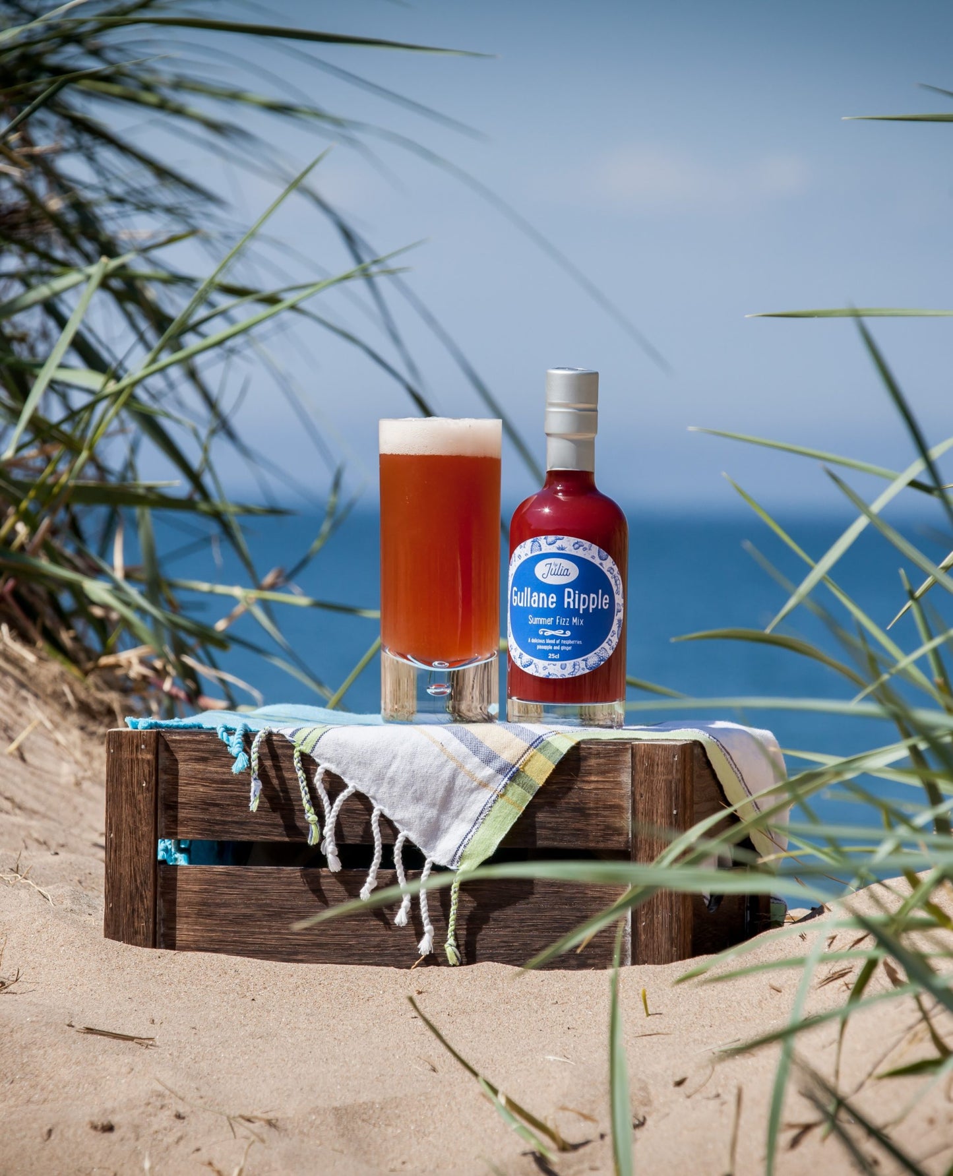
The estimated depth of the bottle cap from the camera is ninety-six centimetres.
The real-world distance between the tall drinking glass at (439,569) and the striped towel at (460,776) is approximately twelve centimetres.
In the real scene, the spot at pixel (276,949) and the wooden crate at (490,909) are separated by thirteen centimetres, point to point.
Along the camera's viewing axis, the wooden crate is ninety-six centimetres out.
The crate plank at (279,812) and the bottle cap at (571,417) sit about twenty-eight centimetres from each other.
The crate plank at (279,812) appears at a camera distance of ninety-seven centimetres.
